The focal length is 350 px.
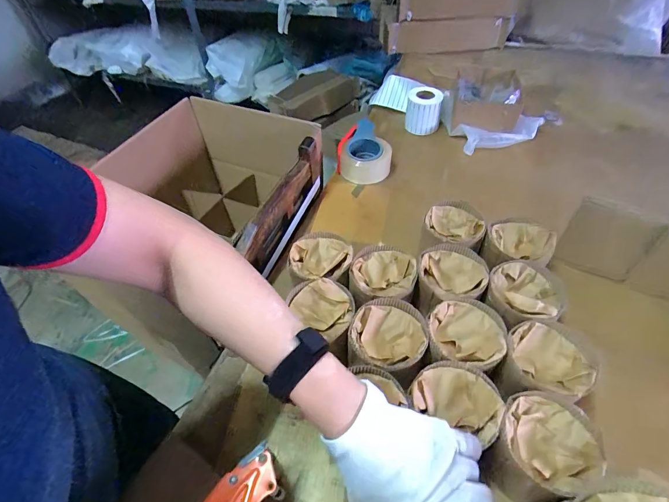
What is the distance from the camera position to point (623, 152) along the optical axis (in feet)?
2.373

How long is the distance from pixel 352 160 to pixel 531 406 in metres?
0.539

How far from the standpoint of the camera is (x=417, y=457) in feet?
0.983

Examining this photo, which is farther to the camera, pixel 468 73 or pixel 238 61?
pixel 238 61

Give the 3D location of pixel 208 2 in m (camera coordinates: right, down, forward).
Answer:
(-0.630, -1.247, 1.753)

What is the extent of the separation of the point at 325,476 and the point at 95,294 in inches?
22.72

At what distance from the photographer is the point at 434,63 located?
1.152 m

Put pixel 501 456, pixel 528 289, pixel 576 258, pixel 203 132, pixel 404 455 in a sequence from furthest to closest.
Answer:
pixel 203 132 → pixel 576 258 → pixel 528 289 → pixel 501 456 → pixel 404 455

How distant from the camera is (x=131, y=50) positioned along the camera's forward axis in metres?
2.078

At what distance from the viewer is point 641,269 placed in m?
0.535

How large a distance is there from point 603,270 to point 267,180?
0.751m

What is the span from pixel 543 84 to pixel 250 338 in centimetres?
104.1

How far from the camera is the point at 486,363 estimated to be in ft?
1.358

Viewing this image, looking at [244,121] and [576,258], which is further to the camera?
[244,121]

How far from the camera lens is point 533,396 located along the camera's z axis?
1.290 ft

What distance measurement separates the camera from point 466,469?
314 mm

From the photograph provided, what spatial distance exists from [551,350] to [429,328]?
0.153 meters

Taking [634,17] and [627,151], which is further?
[634,17]

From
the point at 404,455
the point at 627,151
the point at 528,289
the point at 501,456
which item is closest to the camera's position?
the point at 404,455

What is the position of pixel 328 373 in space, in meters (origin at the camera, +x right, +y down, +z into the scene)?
(-0.005, 0.103, 0.298)

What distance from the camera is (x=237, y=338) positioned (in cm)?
29.9

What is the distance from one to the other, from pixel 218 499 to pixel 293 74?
6.150 ft

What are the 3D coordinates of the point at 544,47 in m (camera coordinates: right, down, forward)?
(0.650, -0.630, 1.075)
